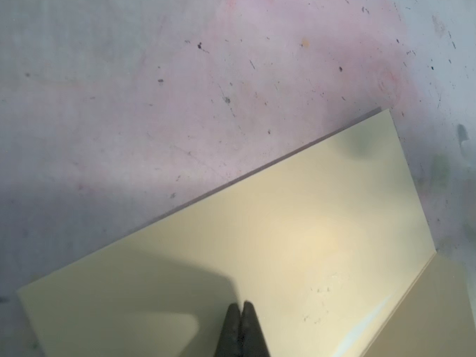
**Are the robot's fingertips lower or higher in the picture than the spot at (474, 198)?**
lower

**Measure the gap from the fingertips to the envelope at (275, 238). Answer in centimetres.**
about 3.6 centimetres

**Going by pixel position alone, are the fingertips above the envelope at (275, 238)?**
no

